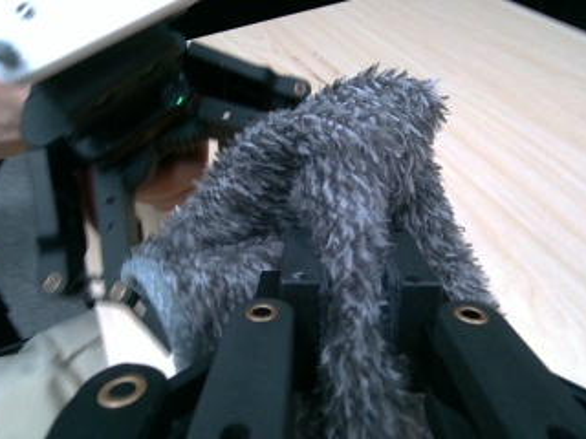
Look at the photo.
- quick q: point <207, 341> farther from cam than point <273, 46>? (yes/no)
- No
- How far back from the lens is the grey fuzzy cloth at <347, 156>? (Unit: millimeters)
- 83 mm
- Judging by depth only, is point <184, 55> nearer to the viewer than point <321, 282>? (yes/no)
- No
